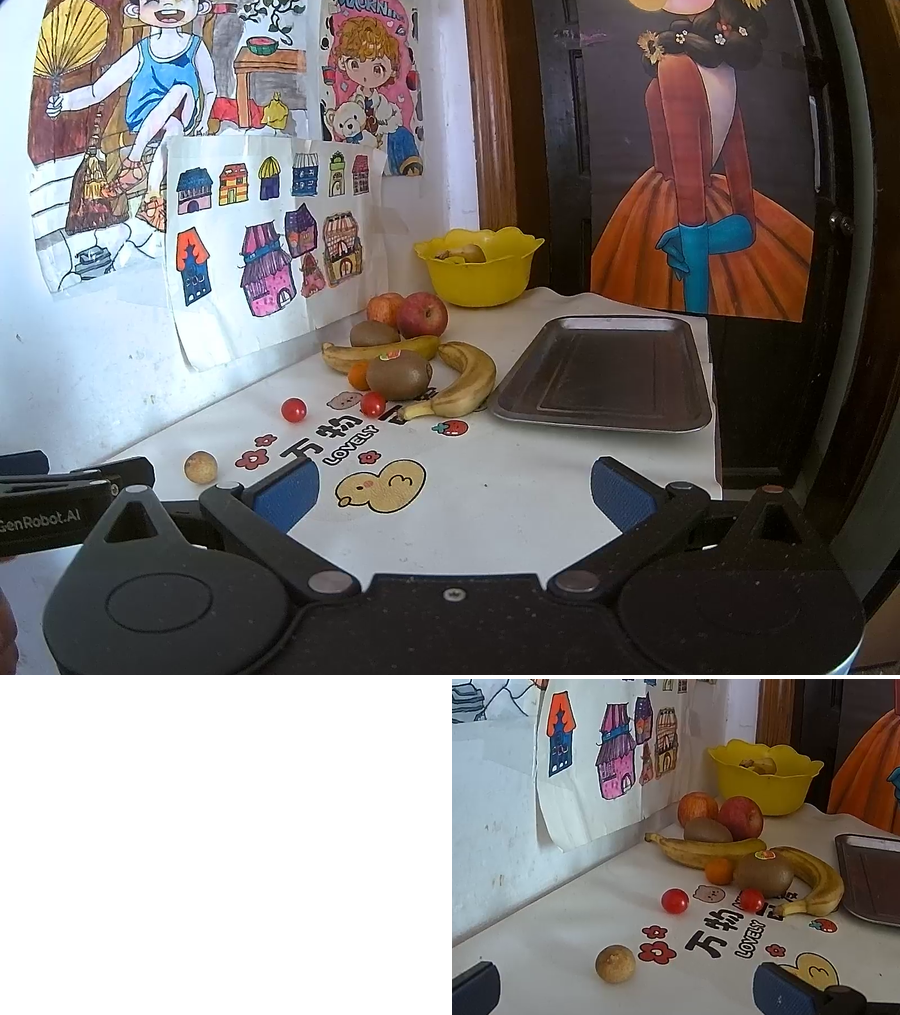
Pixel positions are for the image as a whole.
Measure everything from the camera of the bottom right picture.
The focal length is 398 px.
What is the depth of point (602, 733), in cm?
42.7
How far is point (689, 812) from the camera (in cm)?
59.7
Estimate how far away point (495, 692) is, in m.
0.287
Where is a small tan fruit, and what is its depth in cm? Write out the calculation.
Position in the image: (615, 963)
Edges: (595, 963), (635, 963)
Span in pixels = 635 - 595 = 40 px
True span ~ 2.9 cm
Distance = focal length * true span / span in pixels = 398 * 2.9 / 40 = 28.9 cm
